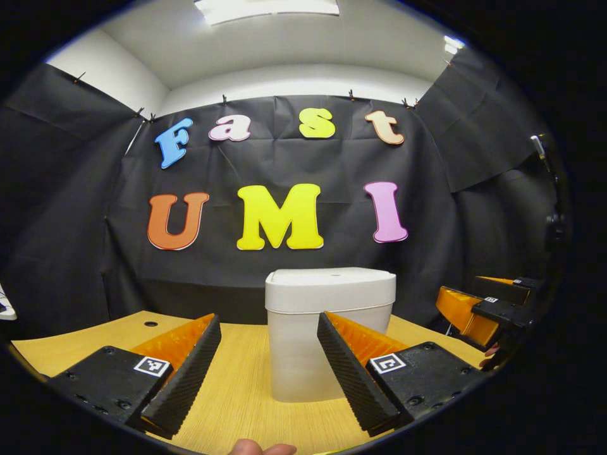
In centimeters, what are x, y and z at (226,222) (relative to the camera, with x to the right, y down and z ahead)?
(-33.0, -2.7, 81.8)

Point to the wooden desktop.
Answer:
[248,392]

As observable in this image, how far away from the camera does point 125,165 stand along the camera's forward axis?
73.6 cm

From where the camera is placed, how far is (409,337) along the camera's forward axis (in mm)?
505

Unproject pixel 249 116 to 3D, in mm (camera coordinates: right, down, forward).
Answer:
(-279, -724, 961)

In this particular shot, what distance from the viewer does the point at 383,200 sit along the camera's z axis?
85.6 centimetres

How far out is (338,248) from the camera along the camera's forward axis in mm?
836

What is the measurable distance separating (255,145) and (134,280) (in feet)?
3.180

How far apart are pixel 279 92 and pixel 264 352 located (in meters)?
1.551

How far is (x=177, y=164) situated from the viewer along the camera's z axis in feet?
2.825

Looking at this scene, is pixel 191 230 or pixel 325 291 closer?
pixel 325 291

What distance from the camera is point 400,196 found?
859 millimetres

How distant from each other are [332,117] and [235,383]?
1348mm

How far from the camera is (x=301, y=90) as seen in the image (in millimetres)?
1075

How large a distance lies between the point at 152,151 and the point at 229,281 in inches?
37.40

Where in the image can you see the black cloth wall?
[58, 253]

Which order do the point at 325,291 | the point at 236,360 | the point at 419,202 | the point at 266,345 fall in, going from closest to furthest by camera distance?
the point at 325,291
the point at 236,360
the point at 266,345
the point at 419,202

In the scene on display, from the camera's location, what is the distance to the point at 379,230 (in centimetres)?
83.1

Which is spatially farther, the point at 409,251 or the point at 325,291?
the point at 409,251
